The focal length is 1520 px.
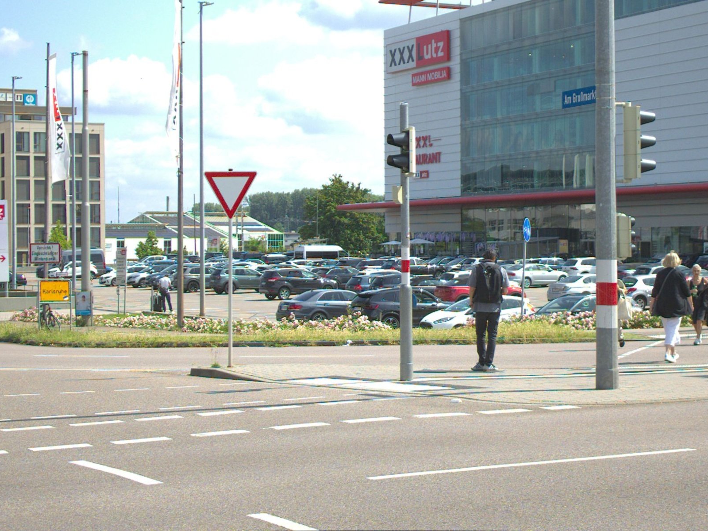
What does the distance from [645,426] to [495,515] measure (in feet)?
15.8

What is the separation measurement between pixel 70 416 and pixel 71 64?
47.0 m

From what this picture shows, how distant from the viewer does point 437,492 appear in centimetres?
956

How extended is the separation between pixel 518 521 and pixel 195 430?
585 centimetres

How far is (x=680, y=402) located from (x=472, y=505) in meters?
6.79

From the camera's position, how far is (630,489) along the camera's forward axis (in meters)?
9.48

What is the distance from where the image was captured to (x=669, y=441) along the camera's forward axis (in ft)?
39.1

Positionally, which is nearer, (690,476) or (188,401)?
(690,476)

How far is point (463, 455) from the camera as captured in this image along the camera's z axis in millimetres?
11354

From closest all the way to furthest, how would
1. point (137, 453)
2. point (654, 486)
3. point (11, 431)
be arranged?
point (654, 486) → point (137, 453) → point (11, 431)

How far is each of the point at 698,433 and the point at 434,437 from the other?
2.17 meters

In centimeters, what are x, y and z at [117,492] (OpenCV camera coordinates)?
(-156, 149, 1001)

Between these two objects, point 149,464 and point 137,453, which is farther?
point 137,453

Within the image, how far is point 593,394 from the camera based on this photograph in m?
16.1

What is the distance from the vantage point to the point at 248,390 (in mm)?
18817

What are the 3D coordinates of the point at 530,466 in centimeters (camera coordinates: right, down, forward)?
(125, 142, 1076)

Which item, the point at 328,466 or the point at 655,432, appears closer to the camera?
the point at 328,466

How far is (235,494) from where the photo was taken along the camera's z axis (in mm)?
9832

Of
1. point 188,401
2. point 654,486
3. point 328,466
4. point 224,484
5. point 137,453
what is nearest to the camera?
point 654,486

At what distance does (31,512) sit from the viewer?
949 centimetres

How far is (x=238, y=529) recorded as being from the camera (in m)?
8.51

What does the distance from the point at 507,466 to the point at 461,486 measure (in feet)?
3.07

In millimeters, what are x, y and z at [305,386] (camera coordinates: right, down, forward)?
(-619, 1528, 19318)
